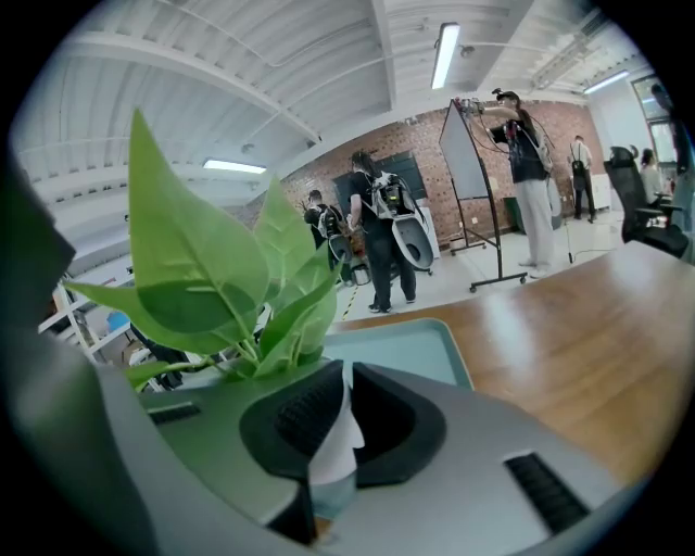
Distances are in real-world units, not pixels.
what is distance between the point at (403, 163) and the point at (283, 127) Estimated: 208.3 cm.
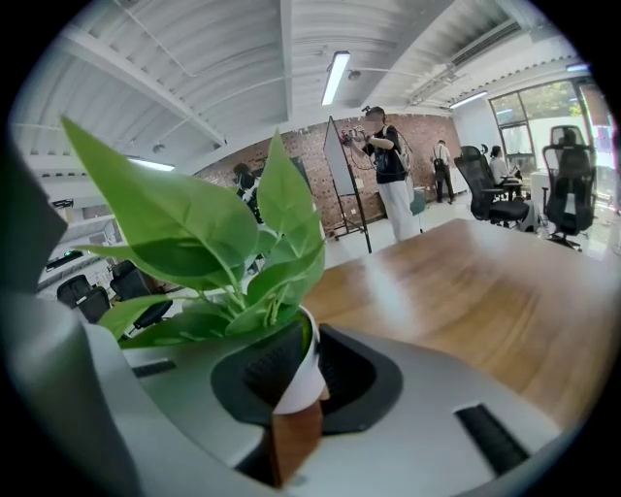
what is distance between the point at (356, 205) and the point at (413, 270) Estimated: 321.3 cm.
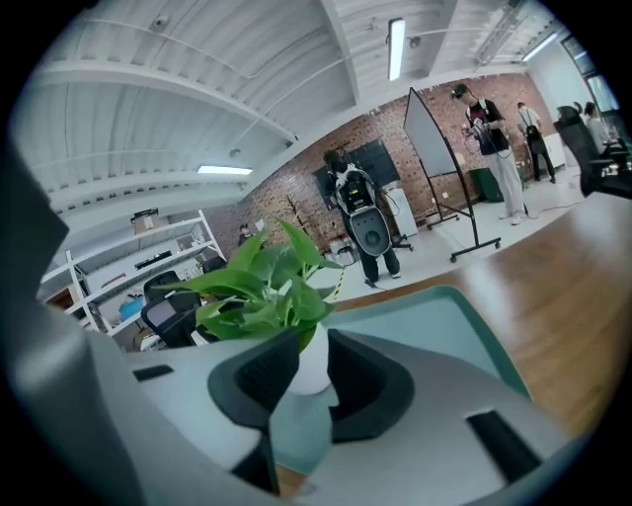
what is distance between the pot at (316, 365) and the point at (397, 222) Estimated: 268.2 cm.
